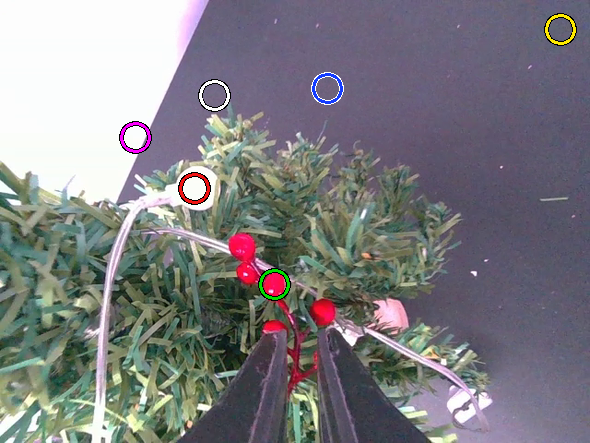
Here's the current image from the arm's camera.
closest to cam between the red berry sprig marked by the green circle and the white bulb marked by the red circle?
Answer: the red berry sprig
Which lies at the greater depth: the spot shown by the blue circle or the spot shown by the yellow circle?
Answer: the spot shown by the blue circle
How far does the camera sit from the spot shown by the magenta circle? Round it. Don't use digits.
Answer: seventy-four centimetres
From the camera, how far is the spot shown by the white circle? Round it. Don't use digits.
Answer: sixty-three centimetres
